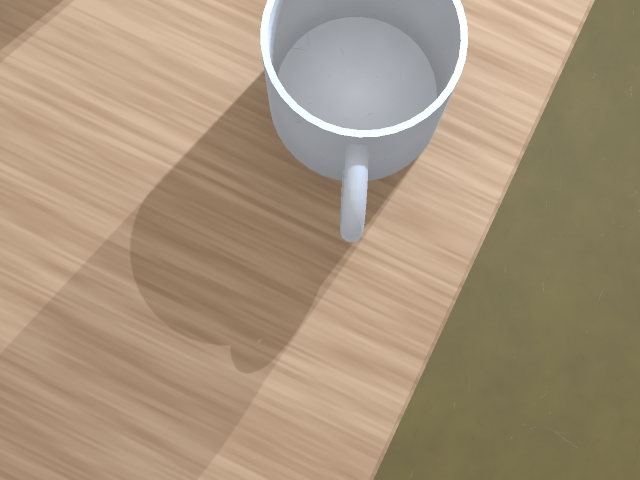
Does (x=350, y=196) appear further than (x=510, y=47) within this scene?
No

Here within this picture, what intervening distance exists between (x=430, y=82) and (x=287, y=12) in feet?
0.29

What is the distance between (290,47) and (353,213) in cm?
12.0

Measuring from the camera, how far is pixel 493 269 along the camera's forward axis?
1.47 m

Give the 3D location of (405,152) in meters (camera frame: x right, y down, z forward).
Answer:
(0.039, -0.040, 0.507)

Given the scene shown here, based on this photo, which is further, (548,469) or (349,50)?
(548,469)

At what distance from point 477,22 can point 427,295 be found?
5.50 inches

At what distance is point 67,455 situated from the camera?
52.7cm

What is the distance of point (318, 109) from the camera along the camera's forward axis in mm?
548

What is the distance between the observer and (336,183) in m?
0.55

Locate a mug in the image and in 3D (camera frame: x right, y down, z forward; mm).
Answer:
(360, 85), at (20, -76, 550)

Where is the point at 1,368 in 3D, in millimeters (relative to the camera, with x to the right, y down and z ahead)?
(-152, 61, 533)

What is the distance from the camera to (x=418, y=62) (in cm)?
55.2

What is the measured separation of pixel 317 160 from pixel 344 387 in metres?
0.11

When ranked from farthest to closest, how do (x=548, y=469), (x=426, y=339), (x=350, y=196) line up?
(x=548, y=469)
(x=426, y=339)
(x=350, y=196)

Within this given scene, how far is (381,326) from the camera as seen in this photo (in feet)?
1.76

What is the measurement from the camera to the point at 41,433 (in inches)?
20.82

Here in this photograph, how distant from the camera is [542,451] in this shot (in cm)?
143.3
